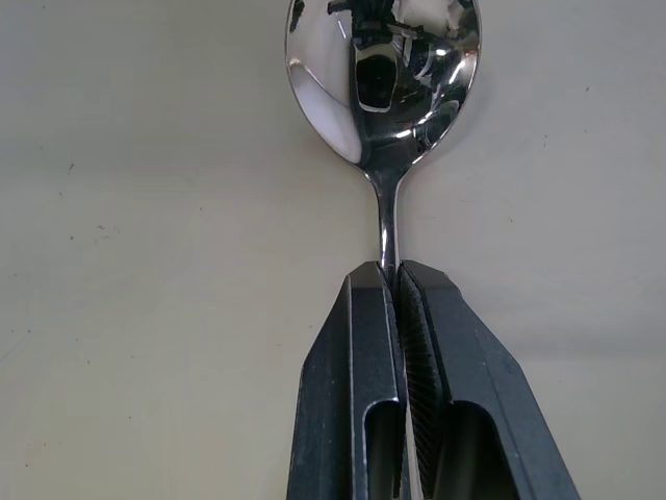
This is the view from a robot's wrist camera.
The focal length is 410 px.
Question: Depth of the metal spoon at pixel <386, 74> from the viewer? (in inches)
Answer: 3.9 inches.

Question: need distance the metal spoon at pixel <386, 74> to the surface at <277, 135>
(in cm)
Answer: 3.2 centimetres.

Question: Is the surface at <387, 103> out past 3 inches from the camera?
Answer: Yes.

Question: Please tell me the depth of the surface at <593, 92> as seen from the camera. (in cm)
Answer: 10.4 centimetres.

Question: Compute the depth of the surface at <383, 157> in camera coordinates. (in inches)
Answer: 3.9 inches.

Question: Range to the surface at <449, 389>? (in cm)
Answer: 5.9 centimetres.

